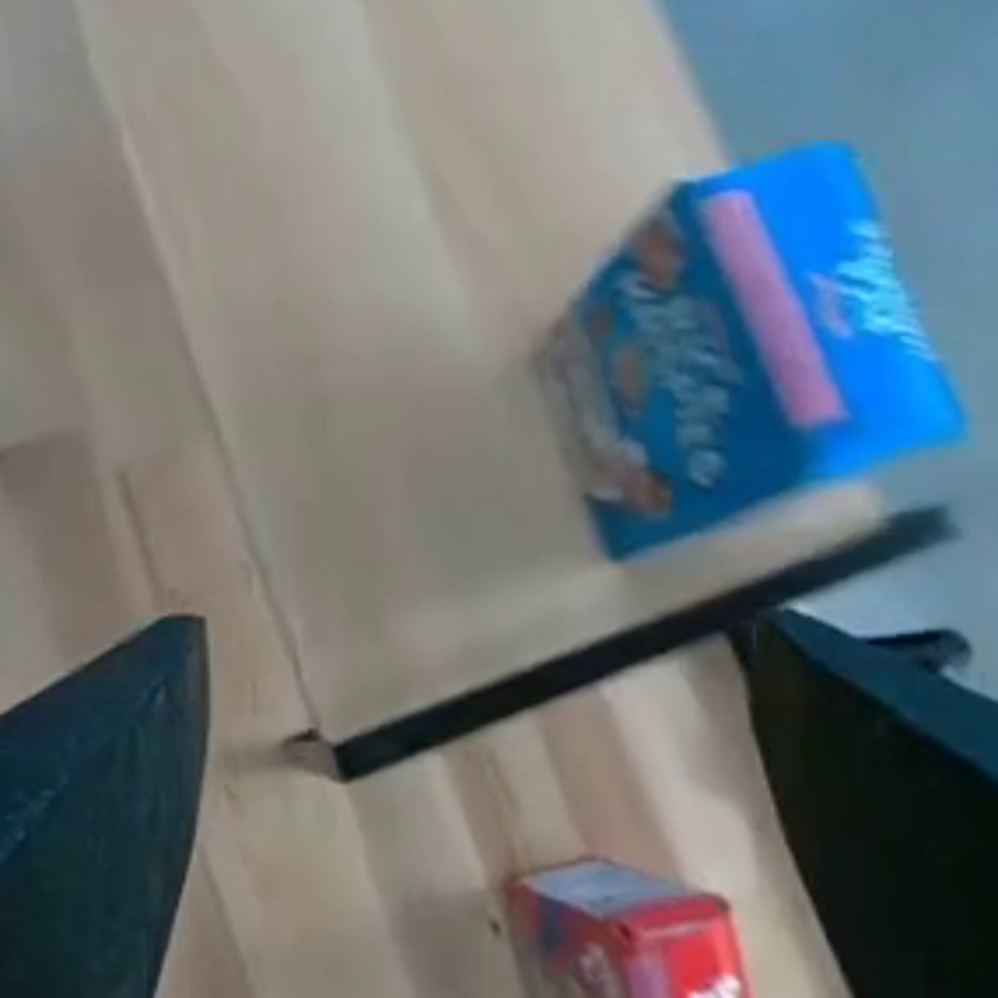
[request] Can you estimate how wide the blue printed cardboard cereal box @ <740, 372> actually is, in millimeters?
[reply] That'd be about 68 millimeters.
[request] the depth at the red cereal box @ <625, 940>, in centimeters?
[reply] Roughly 35.7 centimeters.
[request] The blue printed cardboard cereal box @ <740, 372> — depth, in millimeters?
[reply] Its depth is about 242 millimeters.
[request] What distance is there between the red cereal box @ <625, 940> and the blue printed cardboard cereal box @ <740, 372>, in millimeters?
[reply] Looks like 205 millimeters.
